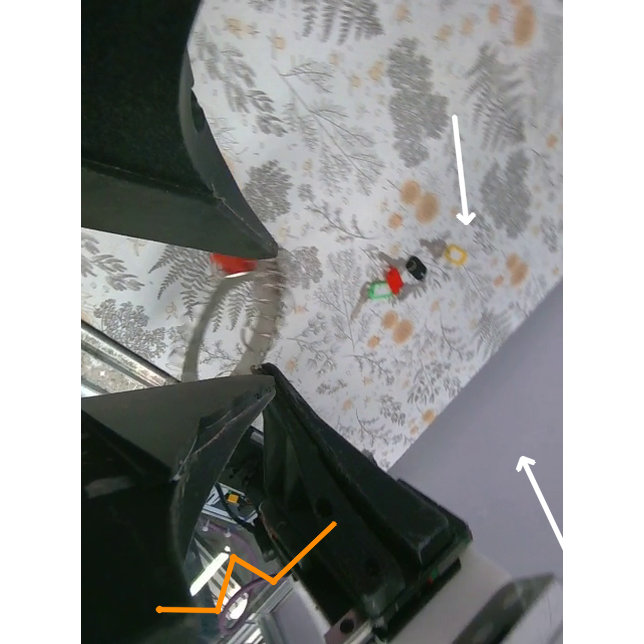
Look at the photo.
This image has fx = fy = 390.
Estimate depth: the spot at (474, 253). 59.8 cm
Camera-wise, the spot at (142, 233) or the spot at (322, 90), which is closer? the spot at (142, 233)
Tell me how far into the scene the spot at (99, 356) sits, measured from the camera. 37.9 cm
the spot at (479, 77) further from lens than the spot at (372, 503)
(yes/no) yes
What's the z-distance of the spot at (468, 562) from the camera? 17.6 cm
